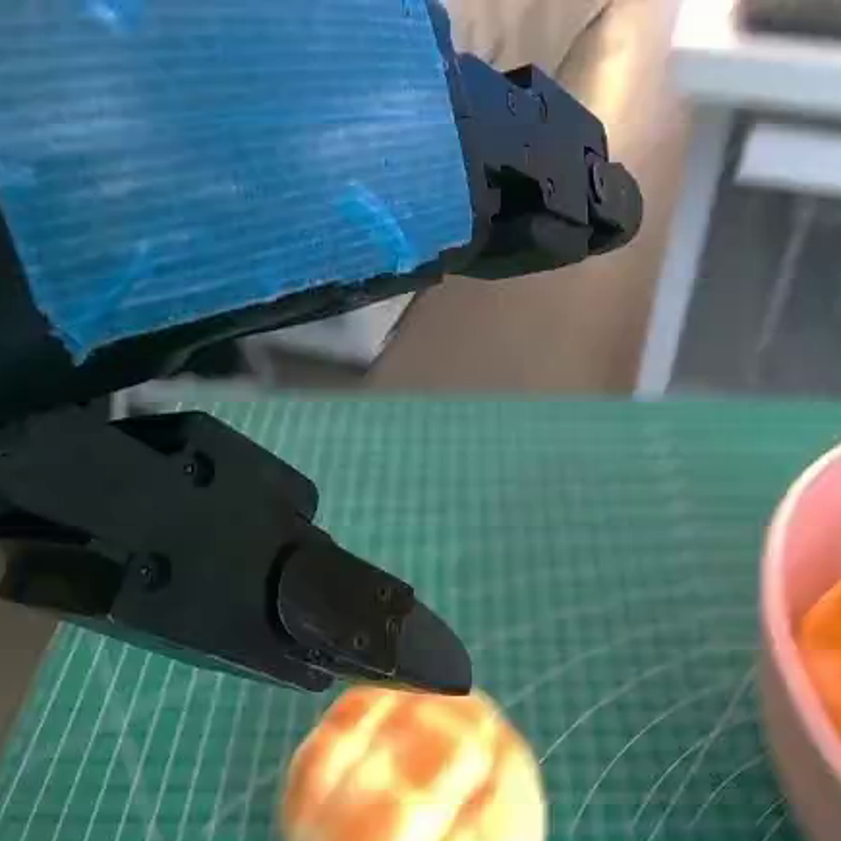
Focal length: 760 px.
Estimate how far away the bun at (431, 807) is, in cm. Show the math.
Actual size ≈ 7.7 cm
Opposite edges: (279, 807), (546, 807)
Apparent size = 546 − 279 = 267 px
Distance from the camera = focal length × actual size / apparent size = 760 × 7.7 / 267 = 21.9 cm
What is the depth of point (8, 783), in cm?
24.8
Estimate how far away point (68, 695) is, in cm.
27.3
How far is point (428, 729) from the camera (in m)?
0.220
